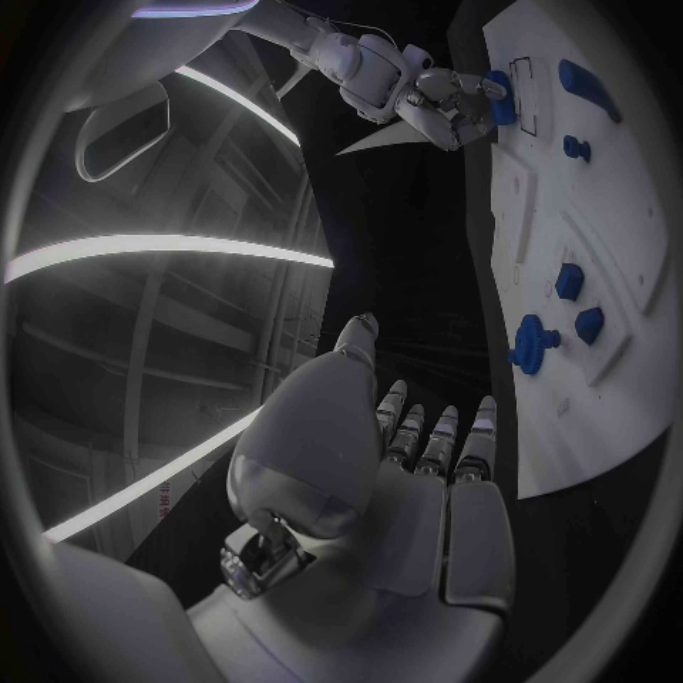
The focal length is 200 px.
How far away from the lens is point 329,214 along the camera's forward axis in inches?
62.11

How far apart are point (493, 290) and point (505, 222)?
0.17 meters

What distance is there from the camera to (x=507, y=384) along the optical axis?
0.830 ft

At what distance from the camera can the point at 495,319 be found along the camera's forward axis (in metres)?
0.32

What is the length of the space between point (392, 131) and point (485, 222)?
0.92m

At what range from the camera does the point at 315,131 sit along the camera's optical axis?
108.6 cm

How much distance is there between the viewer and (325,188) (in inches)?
55.58

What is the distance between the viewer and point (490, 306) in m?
0.36

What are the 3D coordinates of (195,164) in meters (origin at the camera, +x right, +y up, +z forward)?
(-1.802, 1.724, 1.529)

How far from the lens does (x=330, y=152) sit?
1155 mm

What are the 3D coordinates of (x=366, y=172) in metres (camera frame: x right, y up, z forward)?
(0.153, 0.938, 1.134)

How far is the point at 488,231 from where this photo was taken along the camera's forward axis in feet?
1.10

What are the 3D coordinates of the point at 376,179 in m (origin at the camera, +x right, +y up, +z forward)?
(0.220, 0.891, 1.136)

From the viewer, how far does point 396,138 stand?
0.87 m
